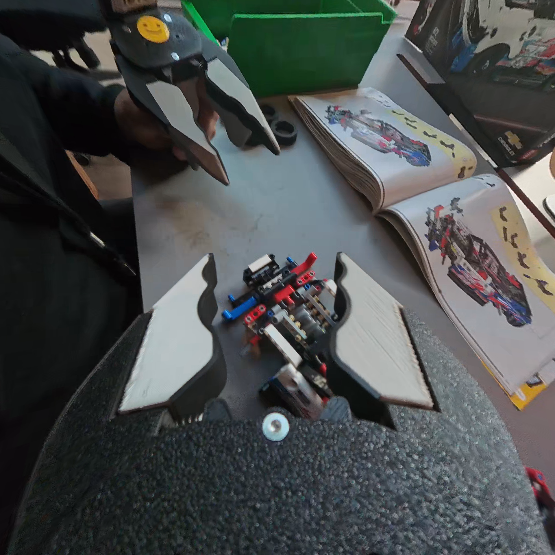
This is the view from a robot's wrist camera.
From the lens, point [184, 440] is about 5 cm away.
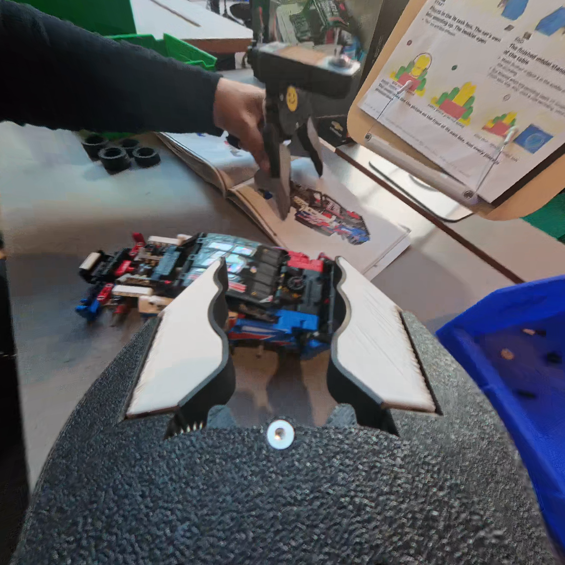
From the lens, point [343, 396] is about 7 cm away.
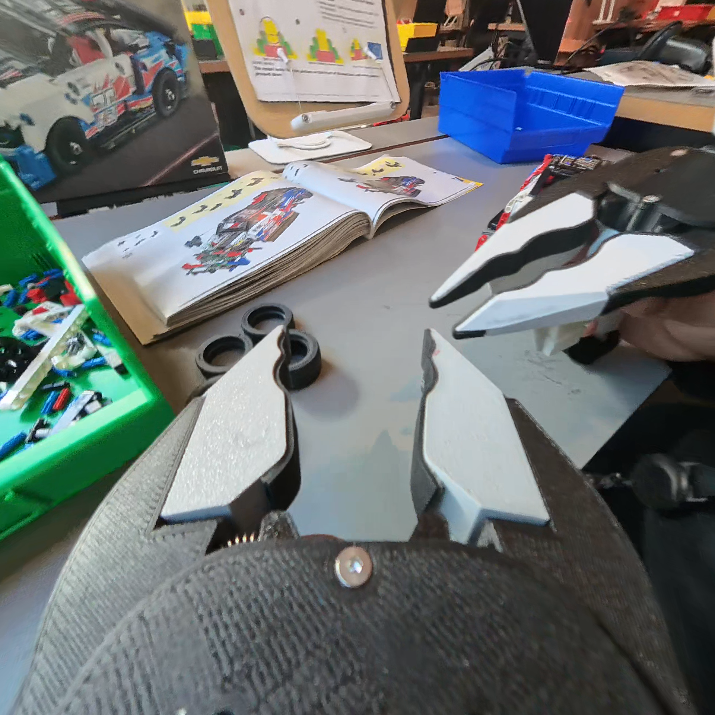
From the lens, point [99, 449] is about 15 cm away.
